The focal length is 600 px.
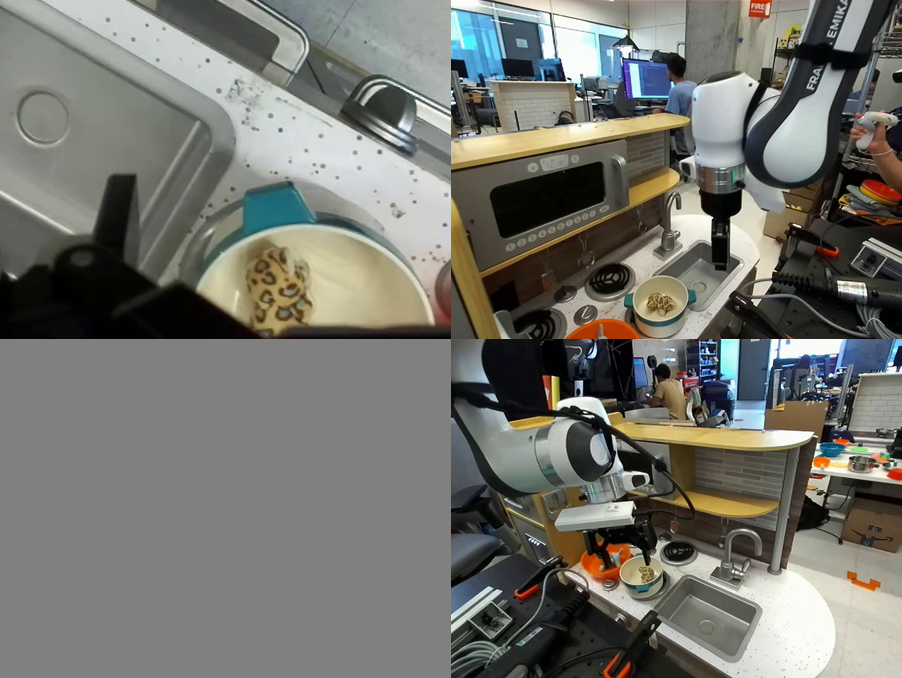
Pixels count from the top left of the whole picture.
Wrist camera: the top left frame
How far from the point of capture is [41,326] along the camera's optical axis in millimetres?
112

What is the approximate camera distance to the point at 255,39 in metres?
0.453

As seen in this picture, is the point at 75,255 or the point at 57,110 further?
the point at 57,110

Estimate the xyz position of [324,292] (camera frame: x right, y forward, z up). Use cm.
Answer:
(5.9, 37.2, -7.3)

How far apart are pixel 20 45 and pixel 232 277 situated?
23.0cm

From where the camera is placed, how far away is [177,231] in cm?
41.0

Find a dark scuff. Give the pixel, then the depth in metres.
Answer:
(248, 99), 0.372 metres

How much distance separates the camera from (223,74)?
14.50 inches

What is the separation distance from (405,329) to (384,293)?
0.889ft

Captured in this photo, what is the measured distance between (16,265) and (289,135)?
0.211 meters

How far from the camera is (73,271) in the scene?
0.110 m

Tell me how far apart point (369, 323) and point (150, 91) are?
0.637 feet

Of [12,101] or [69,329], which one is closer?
[69,329]

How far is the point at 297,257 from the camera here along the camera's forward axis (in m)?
0.363

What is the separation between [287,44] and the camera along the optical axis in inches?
18.45

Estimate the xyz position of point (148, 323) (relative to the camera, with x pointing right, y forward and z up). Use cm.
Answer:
(-1.1, 9.0, -2.2)

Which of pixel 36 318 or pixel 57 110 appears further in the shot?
pixel 57 110

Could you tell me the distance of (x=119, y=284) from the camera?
0.106 meters
